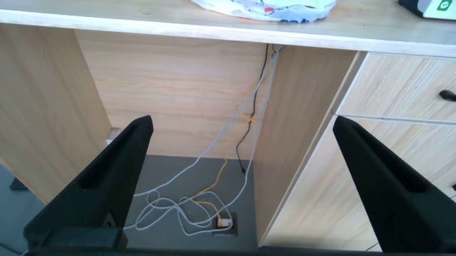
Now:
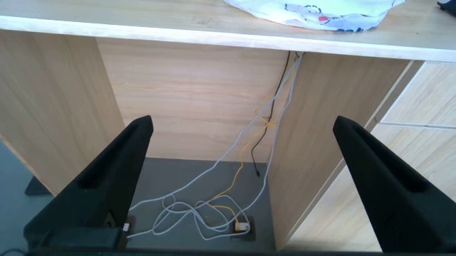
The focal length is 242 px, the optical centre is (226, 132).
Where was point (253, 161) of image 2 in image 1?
[238, 157]
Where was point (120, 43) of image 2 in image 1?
[99, 38]
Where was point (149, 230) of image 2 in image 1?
[132, 225]
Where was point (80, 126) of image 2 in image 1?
[57, 121]
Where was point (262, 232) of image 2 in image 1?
[244, 229]
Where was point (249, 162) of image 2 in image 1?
[233, 159]
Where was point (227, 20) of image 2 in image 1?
[174, 11]
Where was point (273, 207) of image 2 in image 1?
[256, 203]
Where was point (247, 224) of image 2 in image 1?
[230, 220]
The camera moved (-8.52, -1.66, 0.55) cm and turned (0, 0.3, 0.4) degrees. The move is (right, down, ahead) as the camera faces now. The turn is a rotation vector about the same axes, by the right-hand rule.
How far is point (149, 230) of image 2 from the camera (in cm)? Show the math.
Match in image 1: (132, 225)
Lens distortion: small
With the camera's turn undone = (132, 225) rotated by (0, -0.3, -0.4) degrees = (131, 226)
Parallax in x = 131 − 149 = -18 px
Pixels from centre = 131 − 226 = -95 px
Depth = (focal length × move right − pixels from centre × move ahead) / parallax = (242 × (-8.52) − (-95) × 0.55) / (-18) = (-2061.84 − (-52.25)) / (-18) = -2009.59 / (-18) = 111.6 cm
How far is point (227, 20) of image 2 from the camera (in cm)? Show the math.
Match in image 1: (174, 11)
Lens distortion: small
With the camera's turn undone = (174, 11) rotated by (0, -0.3, -0.4) degrees = (172, 11)
Parallax in x = 172 − 227 = -55 px
Pixels from centre = 172 − 226 = -54 px
Depth = (focal length × move right − pixels from centre × move ahead) / parallax = (242 × (-8.52) − (-54) × 0.55) / (-55) = (-2061.84 − (-29.7)) / (-55) = -2032.14 / (-55) = 36.9 cm
